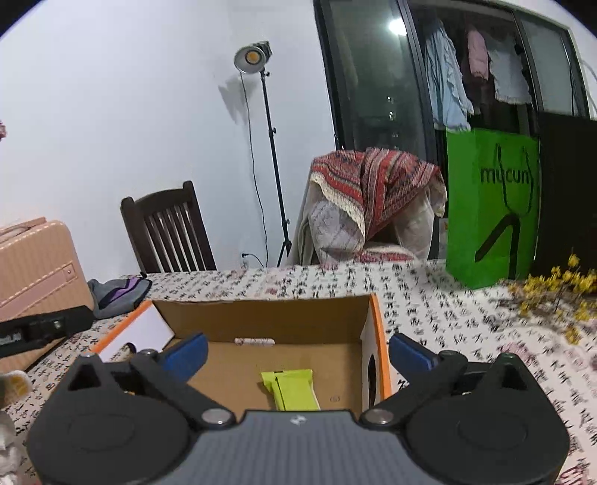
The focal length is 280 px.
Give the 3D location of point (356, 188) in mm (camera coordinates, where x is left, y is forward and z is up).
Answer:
(-215, 1009, 305)

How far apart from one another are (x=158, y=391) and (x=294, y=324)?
0.960ft

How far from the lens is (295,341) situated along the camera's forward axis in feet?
1.193

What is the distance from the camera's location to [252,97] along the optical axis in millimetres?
1468

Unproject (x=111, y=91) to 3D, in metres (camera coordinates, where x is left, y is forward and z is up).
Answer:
(0.644, 0.640, 0.610)

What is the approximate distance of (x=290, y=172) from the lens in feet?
5.436

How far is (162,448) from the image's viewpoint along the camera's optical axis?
0.041m

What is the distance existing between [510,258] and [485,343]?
212 millimetres

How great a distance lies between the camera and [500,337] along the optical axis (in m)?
0.292

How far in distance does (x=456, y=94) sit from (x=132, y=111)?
2.358 meters

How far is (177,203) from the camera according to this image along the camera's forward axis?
1.021 m

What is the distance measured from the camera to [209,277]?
0.631 metres

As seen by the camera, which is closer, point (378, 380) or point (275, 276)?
point (378, 380)

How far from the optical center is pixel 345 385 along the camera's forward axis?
0.933ft

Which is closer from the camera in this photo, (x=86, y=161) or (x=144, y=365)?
(x=144, y=365)

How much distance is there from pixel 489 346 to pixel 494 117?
10.452 ft

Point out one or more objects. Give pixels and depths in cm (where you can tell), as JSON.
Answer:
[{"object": "green paper bag", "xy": [493, 205], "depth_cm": 36.1}, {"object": "black bag", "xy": [568, 194]}, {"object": "chair", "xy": [168, 231], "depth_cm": 95.9}, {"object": "lime-green snack packet", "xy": [293, 390], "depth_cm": 25.8}, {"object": "small pink-white wrapped stick", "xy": [254, 340], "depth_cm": 37.4}]

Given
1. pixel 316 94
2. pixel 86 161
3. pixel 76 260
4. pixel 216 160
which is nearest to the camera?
pixel 76 260
